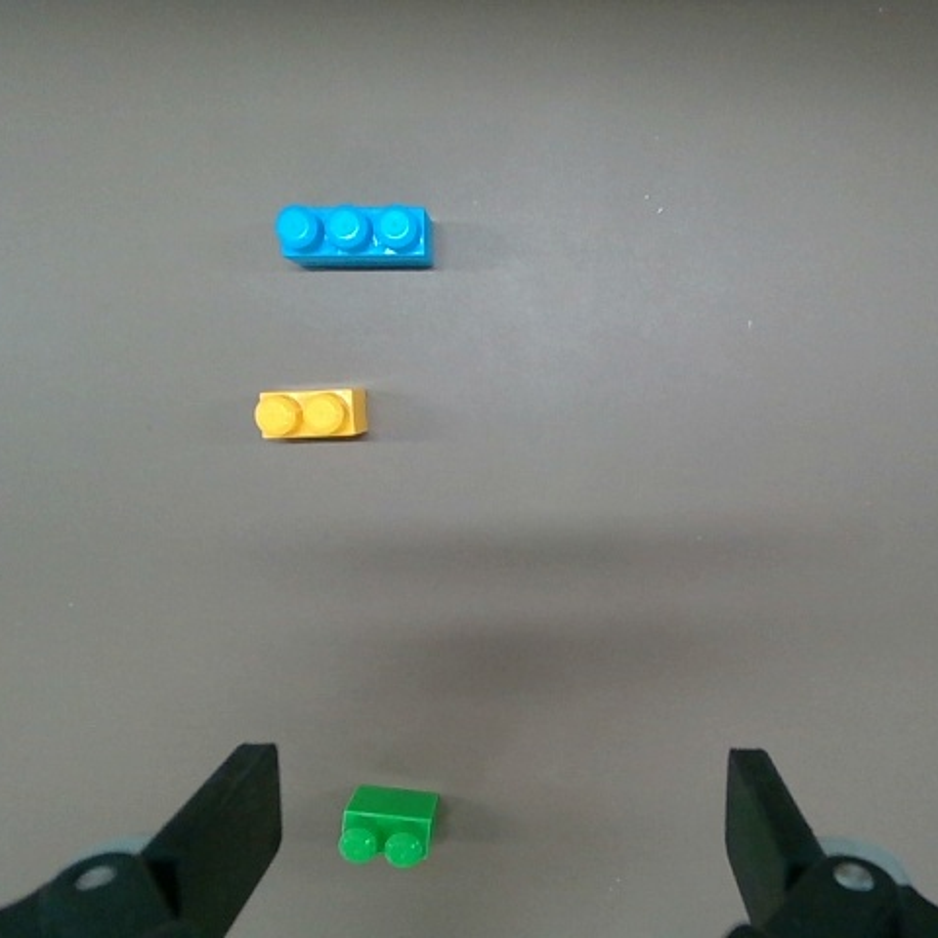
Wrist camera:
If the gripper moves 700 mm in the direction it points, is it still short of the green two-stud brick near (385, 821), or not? Nope
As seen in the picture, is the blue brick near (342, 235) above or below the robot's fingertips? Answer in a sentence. The blue brick near (342, 235) appears above the robot's fingertips in the picture.
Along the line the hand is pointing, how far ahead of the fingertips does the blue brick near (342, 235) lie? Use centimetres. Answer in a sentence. In the pointing direction, the distance still to close between the jaws and the blue brick near (342, 235) is 33.5 cm.
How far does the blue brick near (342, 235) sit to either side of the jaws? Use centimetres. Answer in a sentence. To line the gripper up with the blue brick near (342, 235), it needs to move 12.6 cm left.
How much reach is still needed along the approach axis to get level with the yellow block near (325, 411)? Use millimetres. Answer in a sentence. Only counting the approach direction, the yellow block near (325, 411) is forward of the fingertip plane by 339 mm.
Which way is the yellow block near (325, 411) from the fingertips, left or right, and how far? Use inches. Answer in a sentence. With respect to the gripper tips, the lateral displacement of the yellow block near (325, 411) is 5.5 in left.
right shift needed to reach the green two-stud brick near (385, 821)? Nope
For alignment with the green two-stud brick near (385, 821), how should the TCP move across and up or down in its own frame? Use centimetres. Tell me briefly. Move 11.1 cm left and 21.4 cm down.
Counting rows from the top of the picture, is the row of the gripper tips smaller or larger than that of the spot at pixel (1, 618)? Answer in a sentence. The row number is larger for the gripper tips.
